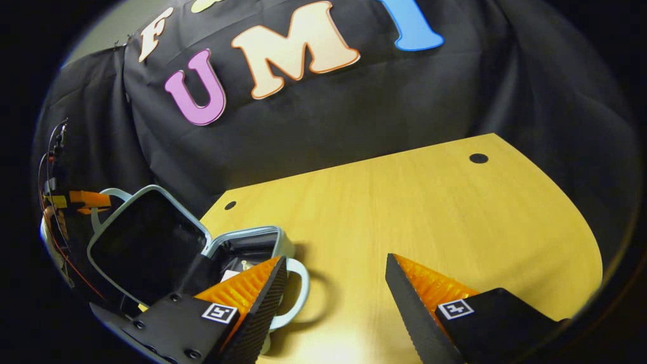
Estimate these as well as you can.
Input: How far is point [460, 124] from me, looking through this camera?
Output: 56.0 centimeters
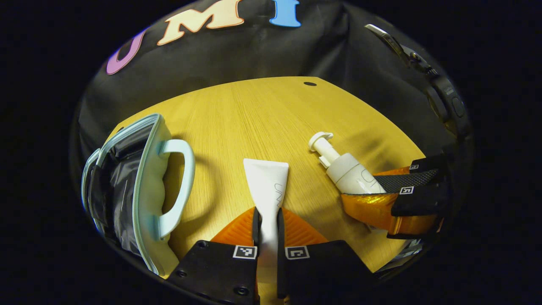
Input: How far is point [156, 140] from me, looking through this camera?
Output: 14.1 centimeters
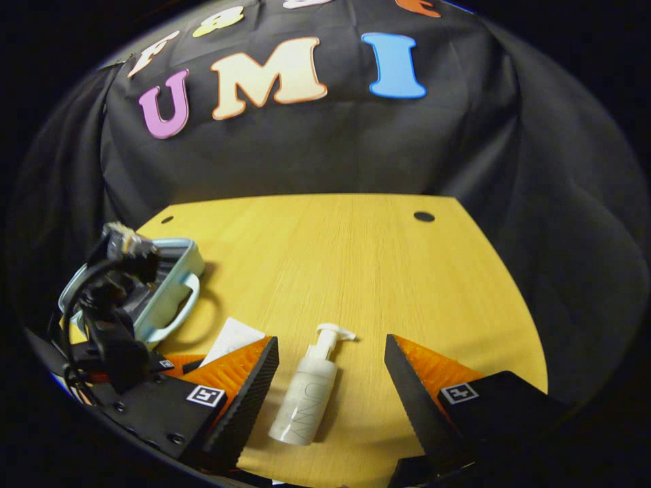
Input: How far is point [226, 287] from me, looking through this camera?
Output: 37.2 centimeters
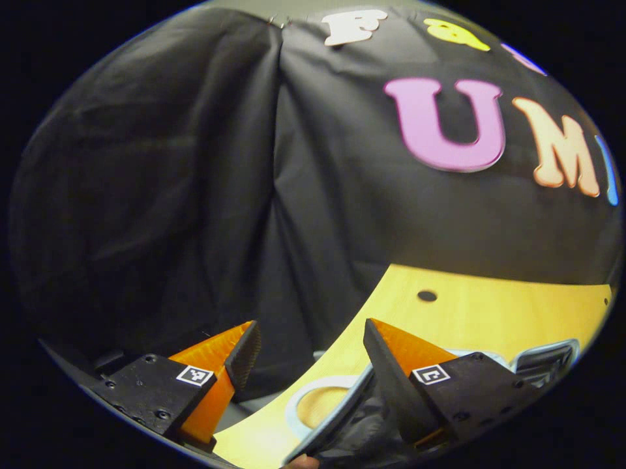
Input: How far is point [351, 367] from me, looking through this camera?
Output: 26.7 centimeters
